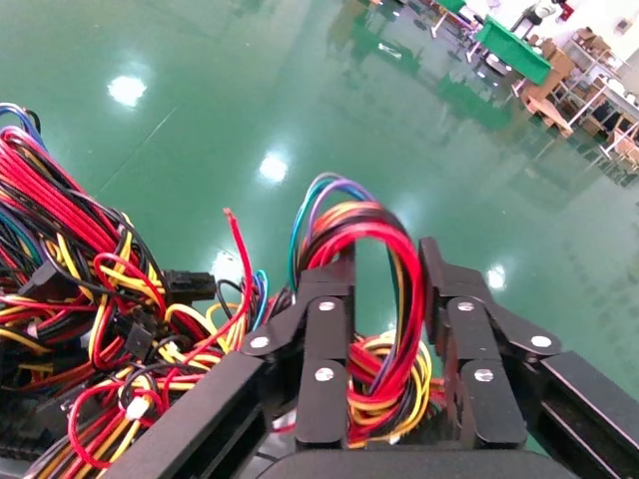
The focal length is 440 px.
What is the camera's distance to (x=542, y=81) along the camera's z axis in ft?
13.91

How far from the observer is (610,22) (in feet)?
16.30

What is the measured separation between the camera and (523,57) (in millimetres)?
4099

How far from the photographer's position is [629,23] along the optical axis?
16.206 feet
